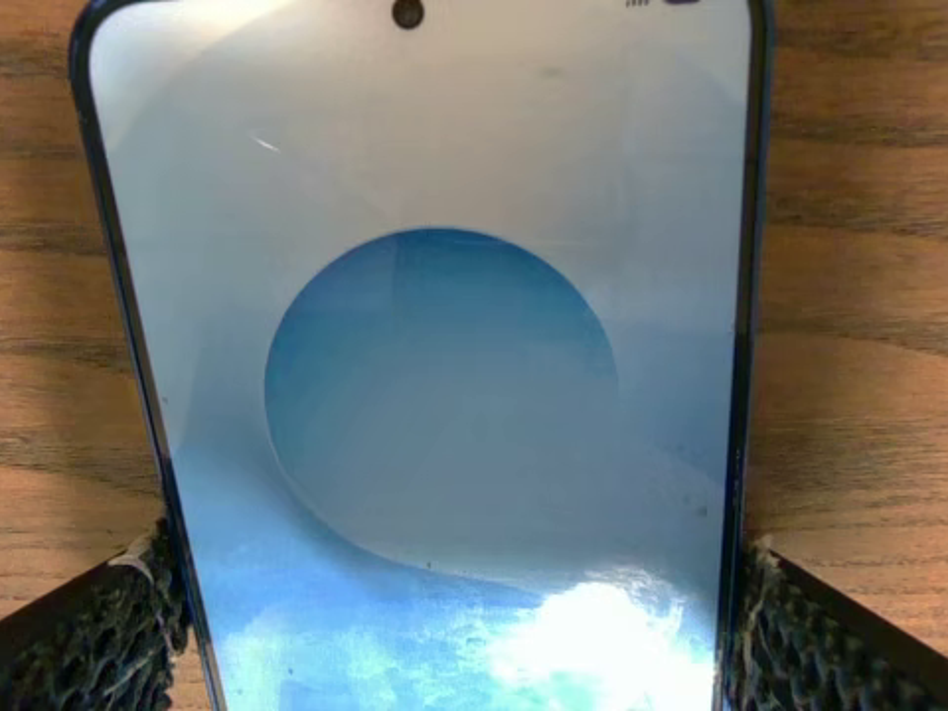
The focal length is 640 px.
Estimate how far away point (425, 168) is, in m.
0.070
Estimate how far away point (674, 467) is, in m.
0.082
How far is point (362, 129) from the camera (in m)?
0.069
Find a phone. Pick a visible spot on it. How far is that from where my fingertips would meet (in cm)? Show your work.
Where the fingertips would meet: pixel (452, 583), depth ≈ 9.5 cm
Phone: pixel (429, 186), depth ≈ 7.1 cm
Forward = object depth - fingertip depth = 7.1 - 9.5 = -2.4 cm
Right of the fingertips ≈ -0.2 cm
Down from the fingertips ≈ -5.2 cm
Distance = √(forward² + right² + down²) = √((-2.4)² + (-0.2)² + (-5.2)²) = 5.7 cm
